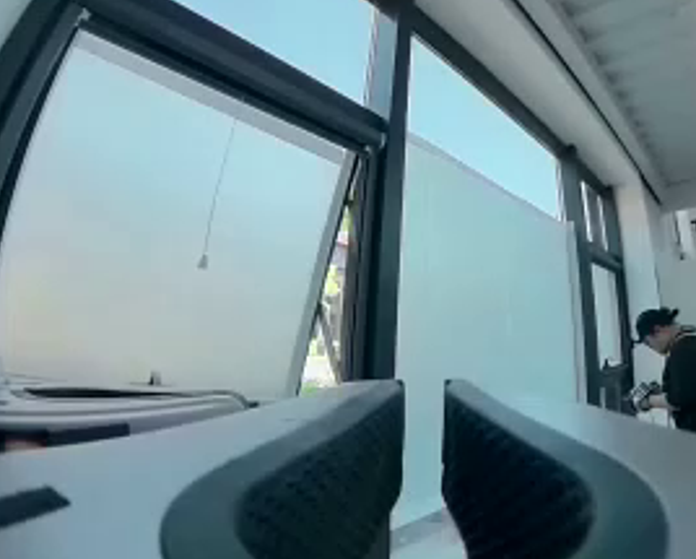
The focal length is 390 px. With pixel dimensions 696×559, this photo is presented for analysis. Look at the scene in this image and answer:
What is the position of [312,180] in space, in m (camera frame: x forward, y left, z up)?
(1.149, 0.110, 0.288)

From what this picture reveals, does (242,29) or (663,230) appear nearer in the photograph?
(242,29)

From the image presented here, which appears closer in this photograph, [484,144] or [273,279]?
[273,279]

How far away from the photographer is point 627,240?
2634 millimetres

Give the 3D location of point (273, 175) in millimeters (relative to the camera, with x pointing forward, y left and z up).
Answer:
(1078, 212, 282)

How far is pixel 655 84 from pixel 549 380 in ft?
6.49

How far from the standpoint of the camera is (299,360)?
45.55 inches

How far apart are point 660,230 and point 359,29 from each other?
11.392 ft

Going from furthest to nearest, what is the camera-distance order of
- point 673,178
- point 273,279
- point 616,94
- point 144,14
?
point 673,178 → point 616,94 → point 273,279 → point 144,14

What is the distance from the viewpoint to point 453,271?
139.8 centimetres

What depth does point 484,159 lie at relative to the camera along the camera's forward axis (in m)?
1.67

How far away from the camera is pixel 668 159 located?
8.722 ft

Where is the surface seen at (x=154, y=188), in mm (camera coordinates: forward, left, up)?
(904, 467, 198)

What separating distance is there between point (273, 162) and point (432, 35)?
0.96 m

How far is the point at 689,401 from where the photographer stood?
1.63 meters

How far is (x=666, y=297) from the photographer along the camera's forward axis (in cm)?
237.4

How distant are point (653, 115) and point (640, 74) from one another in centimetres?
57.7

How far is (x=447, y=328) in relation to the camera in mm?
1348

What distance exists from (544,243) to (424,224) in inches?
39.30

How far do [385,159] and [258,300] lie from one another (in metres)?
0.52

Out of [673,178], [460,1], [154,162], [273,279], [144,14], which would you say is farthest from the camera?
[673,178]

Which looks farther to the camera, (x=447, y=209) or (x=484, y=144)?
(x=484, y=144)

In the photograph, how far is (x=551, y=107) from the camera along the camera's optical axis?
1.87 meters
